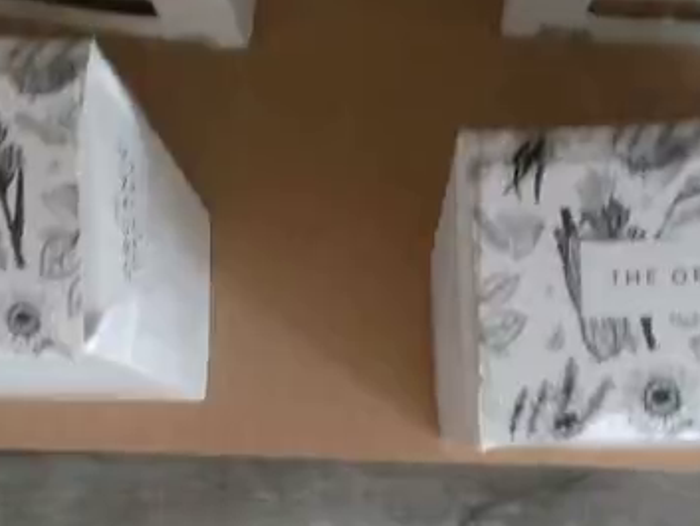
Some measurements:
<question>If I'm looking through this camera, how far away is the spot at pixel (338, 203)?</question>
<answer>42.7 cm</answer>
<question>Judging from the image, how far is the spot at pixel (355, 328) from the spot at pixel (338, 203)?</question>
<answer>4.5 cm</answer>
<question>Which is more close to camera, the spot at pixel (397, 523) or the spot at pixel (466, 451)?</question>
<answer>the spot at pixel (466, 451)</answer>
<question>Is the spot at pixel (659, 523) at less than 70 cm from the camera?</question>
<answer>yep</answer>
